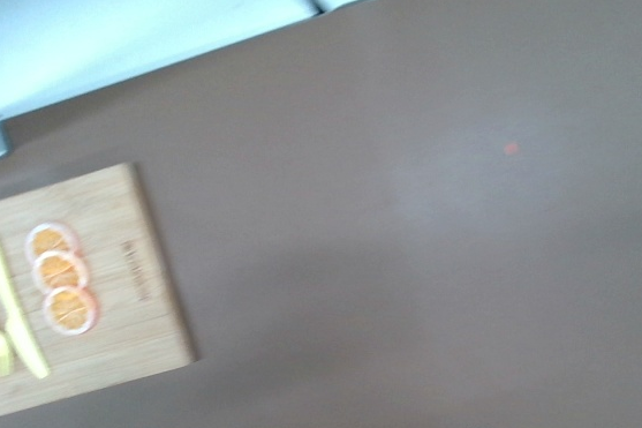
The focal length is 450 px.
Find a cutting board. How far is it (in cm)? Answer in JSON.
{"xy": [137, 338], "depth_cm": 51.4}
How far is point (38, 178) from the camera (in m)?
0.518
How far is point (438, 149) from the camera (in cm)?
49.7
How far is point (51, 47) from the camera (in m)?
0.498
